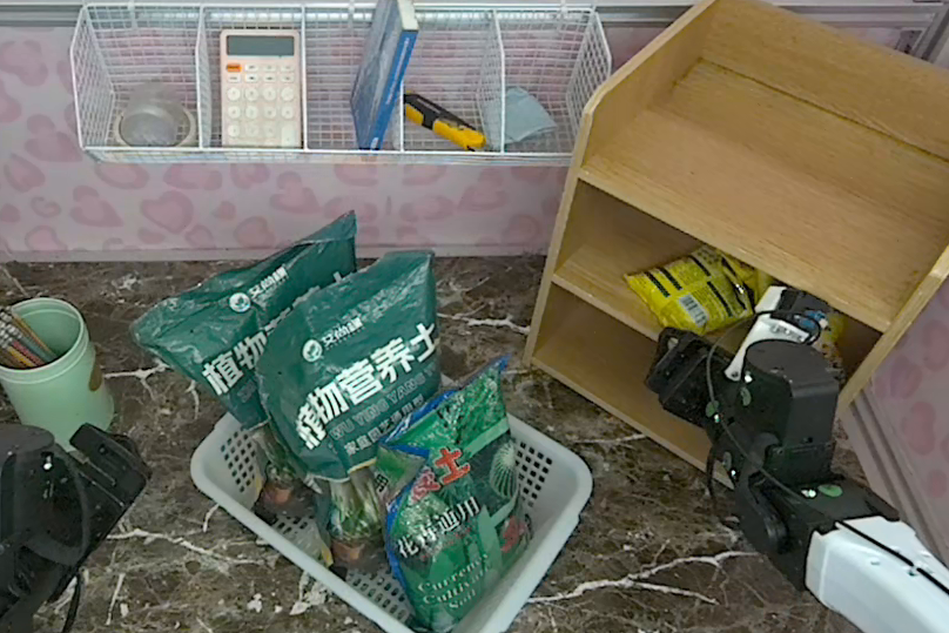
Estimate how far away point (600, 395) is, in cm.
106.5
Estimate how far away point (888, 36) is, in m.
1.021
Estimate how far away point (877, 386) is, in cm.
113.4
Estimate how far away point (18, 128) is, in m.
1.114
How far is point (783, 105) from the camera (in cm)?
92.2
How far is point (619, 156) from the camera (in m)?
0.866
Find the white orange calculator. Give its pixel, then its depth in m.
(260, 68), 0.955 m
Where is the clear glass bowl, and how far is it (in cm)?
(138, 126), 98.4 cm
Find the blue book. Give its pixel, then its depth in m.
(385, 60), 0.881 m
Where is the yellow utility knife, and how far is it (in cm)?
(445, 123), 98.8 cm
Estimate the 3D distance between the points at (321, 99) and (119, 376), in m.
0.425
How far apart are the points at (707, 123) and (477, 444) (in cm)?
41.6
